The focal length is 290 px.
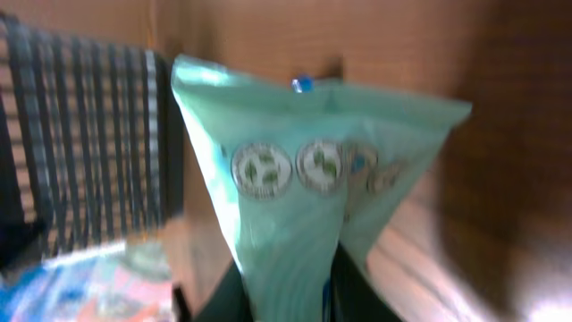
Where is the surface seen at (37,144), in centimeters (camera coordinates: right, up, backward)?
(-35.1, 2.2, -41.1)

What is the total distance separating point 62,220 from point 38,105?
0.619 feet

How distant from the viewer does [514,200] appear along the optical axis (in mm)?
95

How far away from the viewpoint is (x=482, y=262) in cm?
10.4

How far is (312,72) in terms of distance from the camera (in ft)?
0.599

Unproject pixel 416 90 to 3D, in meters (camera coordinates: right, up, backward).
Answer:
(0.056, 0.029, -0.122)

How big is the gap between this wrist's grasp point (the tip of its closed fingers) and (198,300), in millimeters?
520

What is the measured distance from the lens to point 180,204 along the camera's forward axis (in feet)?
1.912

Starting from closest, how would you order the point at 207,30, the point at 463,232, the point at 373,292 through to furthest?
the point at 373,292 → the point at 463,232 → the point at 207,30

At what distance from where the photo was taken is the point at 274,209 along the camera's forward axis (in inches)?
2.92

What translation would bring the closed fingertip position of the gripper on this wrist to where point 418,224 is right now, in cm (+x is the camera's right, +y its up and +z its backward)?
(5.9, 0.6, -3.1)

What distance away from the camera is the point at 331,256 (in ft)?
0.251

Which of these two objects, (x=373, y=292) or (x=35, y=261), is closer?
(x=373, y=292)

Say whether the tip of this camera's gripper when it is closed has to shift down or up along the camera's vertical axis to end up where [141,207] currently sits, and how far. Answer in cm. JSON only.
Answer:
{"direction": "down", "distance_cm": 5.5}

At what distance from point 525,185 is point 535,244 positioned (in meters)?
0.019

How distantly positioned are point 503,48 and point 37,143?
529 millimetres

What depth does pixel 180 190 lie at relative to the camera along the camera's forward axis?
0.571m

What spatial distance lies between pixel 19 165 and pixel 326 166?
19.99 inches

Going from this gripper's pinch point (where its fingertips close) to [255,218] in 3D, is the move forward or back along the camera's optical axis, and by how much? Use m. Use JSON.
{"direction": "back", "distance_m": 0.020}

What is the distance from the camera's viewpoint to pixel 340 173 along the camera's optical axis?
0.076 metres

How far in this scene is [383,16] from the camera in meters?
0.132

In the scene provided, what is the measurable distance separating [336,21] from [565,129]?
0.376 feet

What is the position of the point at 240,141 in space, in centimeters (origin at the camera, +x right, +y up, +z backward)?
(-1.1, 0.5, -7.6)

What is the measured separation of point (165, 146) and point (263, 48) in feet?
1.162

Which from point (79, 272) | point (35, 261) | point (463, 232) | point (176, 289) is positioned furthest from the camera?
point (79, 272)

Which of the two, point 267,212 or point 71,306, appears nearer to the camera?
point 267,212

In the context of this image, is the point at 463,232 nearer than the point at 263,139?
No
